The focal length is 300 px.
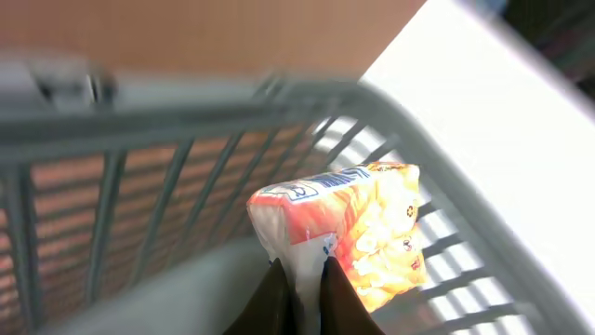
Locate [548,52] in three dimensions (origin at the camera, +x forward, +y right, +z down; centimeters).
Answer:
(42.7, 35.5, -16.5)

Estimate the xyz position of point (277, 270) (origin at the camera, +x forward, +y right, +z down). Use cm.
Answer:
(8.4, -0.6, 2.8)

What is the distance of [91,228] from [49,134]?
0.279ft

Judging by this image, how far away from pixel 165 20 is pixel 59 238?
22.6cm

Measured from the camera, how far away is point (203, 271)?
349 millimetres

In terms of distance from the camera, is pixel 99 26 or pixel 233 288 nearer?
pixel 99 26

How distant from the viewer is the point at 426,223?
0.296m

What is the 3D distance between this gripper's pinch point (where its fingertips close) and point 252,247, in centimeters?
32.4

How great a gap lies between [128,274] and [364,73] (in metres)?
0.514

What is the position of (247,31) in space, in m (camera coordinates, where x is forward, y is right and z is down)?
(0.363, -0.063, -0.165)

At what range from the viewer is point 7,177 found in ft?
0.387

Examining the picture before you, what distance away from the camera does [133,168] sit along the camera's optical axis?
0.162m

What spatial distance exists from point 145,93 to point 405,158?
0.237 meters

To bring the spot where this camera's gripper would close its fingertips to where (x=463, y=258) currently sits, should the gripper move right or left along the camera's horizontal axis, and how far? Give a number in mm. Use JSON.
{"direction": "right", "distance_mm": 153}

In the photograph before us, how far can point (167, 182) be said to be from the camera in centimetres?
19.4

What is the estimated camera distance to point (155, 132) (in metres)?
0.152

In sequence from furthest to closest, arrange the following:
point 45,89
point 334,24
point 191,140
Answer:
point 334,24
point 191,140
point 45,89

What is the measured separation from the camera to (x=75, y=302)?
0.237 metres

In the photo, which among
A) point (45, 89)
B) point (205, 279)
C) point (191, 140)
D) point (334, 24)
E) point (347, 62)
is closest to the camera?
point (45, 89)

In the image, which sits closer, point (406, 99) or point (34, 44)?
point (34, 44)

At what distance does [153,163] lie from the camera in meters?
0.170

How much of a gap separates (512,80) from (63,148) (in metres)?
0.531

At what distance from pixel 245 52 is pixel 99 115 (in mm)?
293

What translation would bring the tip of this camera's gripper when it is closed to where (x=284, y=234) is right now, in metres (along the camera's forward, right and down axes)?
(-0.006, -0.004, -0.014)

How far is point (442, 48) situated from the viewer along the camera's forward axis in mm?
498

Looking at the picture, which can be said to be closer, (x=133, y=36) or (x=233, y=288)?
(x=133, y=36)

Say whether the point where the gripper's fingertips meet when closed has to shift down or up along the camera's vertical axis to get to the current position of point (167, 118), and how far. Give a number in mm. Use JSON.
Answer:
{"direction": "up", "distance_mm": 59}
